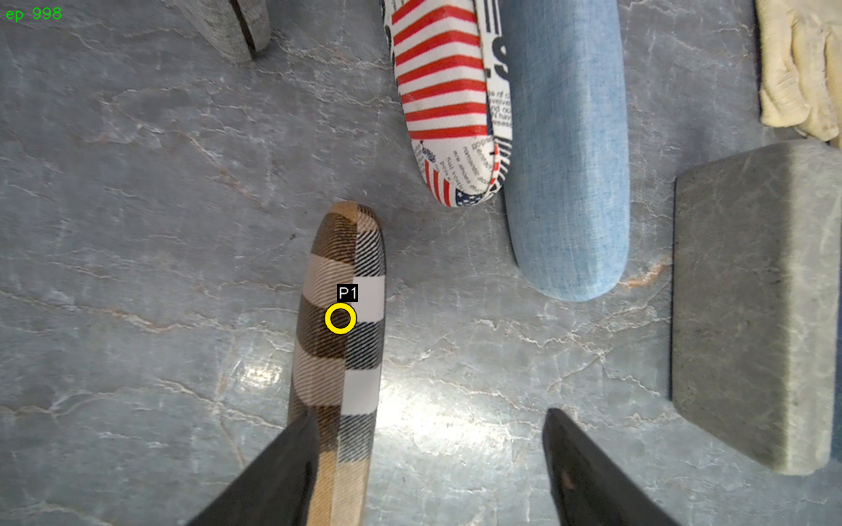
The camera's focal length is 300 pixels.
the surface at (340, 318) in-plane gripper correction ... left: 3 cm, then up: 2 cm
